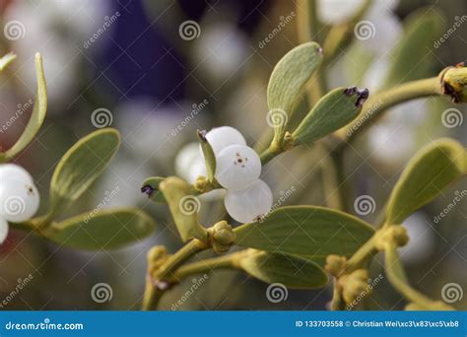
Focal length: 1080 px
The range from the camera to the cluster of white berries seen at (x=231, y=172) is 20cm.
